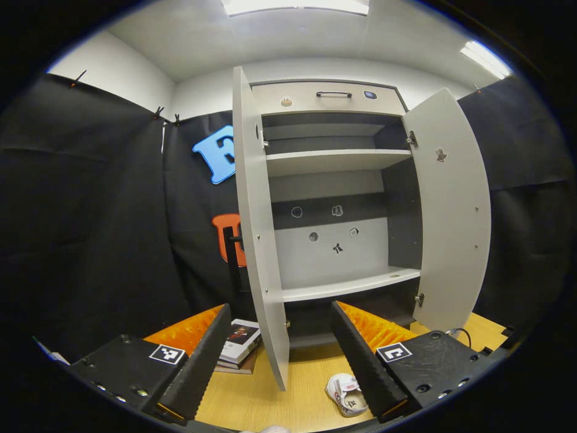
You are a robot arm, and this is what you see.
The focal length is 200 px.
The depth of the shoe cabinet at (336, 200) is 79.4 cm.
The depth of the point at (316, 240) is 79.2 cm.
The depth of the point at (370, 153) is 53.6 cm.
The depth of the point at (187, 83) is 120.8 cm.
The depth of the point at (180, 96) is 115.8 cm.
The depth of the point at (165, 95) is 105.6 cm.
